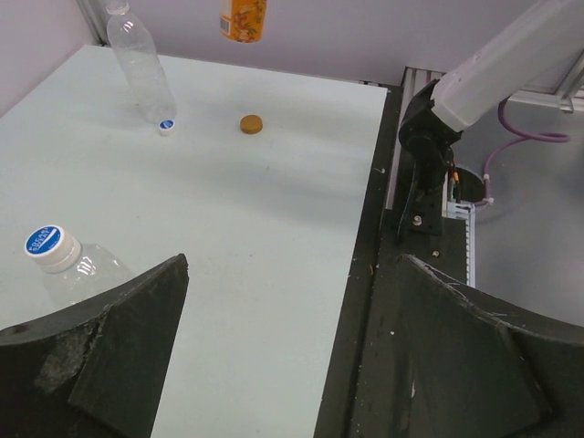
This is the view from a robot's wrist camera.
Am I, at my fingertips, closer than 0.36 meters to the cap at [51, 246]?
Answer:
yes
